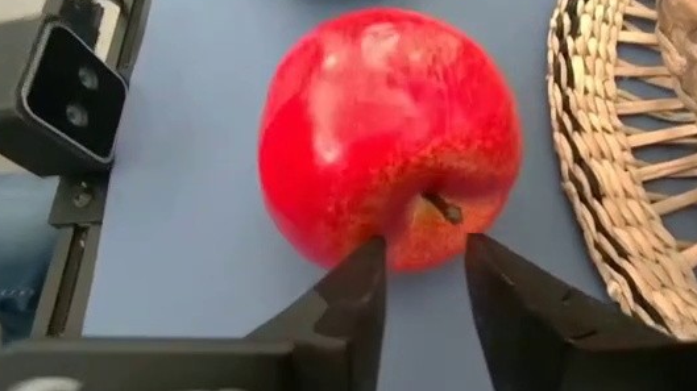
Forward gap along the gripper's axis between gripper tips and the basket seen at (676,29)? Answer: 1.6 inches
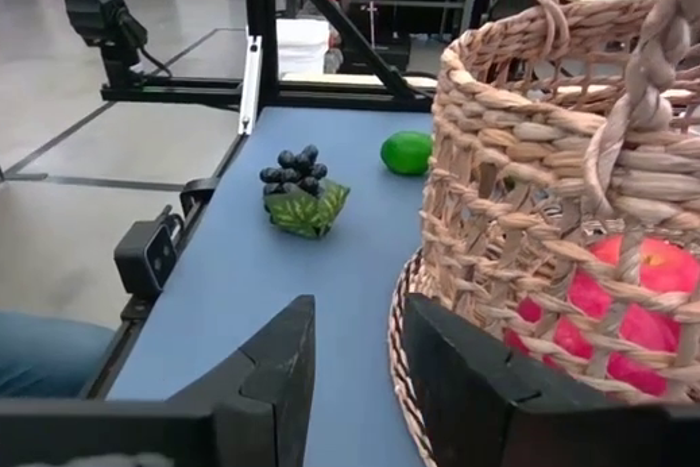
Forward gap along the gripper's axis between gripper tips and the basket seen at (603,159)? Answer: 1.4 inches
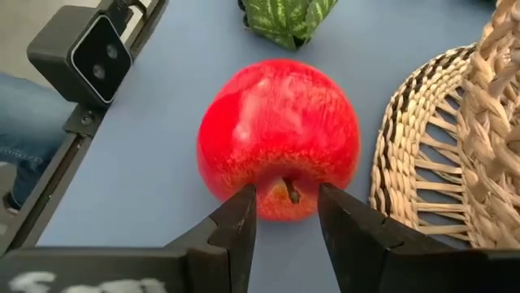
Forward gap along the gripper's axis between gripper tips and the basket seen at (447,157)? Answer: 3.0 inches
